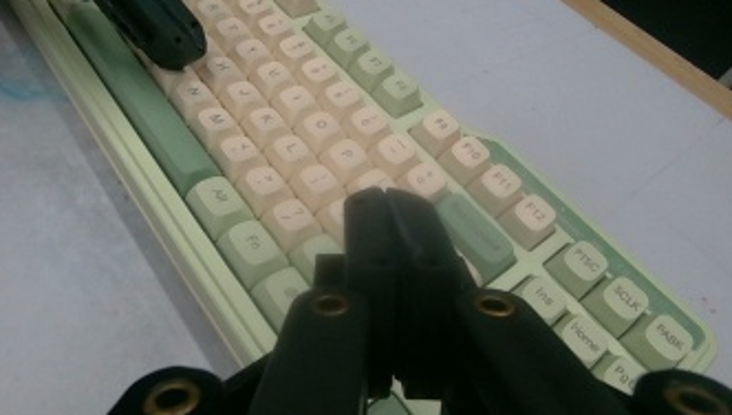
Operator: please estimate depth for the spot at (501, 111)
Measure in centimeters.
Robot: I'd say 30.4 centimeters.
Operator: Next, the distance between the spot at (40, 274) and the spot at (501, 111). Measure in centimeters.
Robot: The distance is about 25.8 centimeters.
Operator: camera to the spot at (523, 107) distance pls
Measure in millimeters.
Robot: Close to 311 millimeters.
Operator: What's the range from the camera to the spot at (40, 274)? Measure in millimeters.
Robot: Looks like 170 millimeters.
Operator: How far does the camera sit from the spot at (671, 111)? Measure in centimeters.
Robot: It's about 35.3 centimeters away.
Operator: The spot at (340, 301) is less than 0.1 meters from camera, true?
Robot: yes
